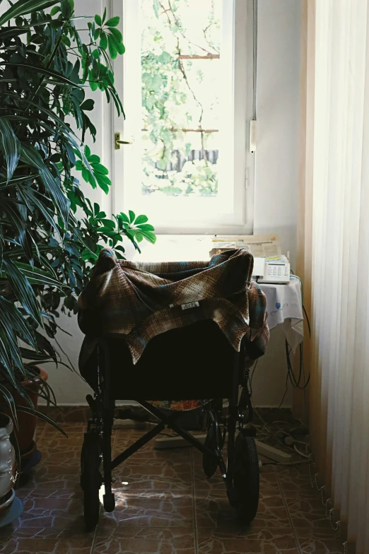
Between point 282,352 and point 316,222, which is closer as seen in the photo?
point 316,222

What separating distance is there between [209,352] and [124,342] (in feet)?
0.85

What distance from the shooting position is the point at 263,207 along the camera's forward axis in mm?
2887

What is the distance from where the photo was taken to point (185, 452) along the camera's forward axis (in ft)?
8.47

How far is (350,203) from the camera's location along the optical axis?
5.80ft

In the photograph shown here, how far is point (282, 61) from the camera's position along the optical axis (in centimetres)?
280

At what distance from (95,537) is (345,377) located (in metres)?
0.94

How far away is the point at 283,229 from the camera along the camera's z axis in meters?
2.89

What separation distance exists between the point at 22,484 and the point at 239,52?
2108mm

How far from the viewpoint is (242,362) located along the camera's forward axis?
1894mm

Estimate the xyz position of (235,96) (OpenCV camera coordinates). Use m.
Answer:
(0.24, -0.86, 2.88)

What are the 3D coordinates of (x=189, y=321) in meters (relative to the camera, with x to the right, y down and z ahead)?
(0.01, 0.13, 1.77)

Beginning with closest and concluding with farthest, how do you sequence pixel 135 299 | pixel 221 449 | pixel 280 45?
pixel 135 299, pixel 221 449, pixel 280 45

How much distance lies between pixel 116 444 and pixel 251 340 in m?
1.04

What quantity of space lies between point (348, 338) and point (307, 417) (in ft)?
3.53

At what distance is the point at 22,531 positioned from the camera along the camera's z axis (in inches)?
77.3

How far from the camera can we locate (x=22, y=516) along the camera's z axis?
6.73ft

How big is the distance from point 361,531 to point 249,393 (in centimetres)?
52

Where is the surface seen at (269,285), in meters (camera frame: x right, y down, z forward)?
(0.32, 0.03, 2.29)

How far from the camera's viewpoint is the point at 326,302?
2.13 m

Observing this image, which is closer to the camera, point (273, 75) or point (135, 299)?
point (135, 299)

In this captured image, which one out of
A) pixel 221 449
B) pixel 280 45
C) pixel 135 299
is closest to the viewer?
pixel 135 299

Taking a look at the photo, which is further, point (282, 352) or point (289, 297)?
point (282, 352)
